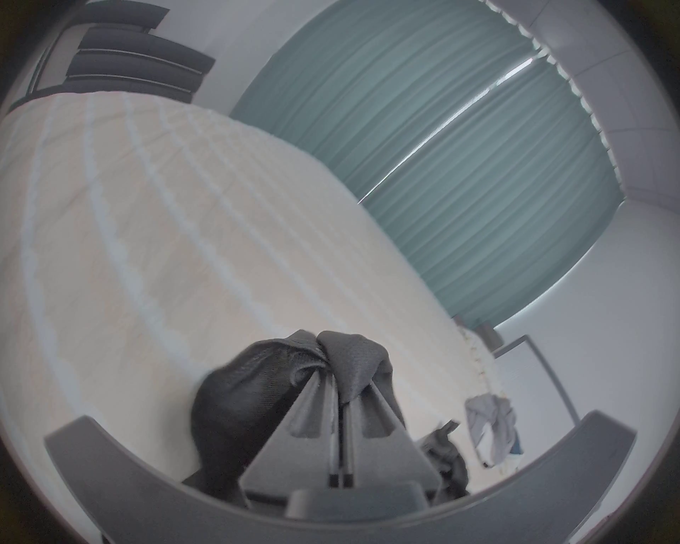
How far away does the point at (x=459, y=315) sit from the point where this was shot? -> 1465 mm or so.
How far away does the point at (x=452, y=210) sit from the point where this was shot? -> 1188 mm or so.
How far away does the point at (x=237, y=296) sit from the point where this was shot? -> 153 mm or so.
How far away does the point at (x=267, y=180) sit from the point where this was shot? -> 340 mm or so.
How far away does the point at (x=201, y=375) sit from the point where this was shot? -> 94 mm or so.
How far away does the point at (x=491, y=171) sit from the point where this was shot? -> 990 mm or so.
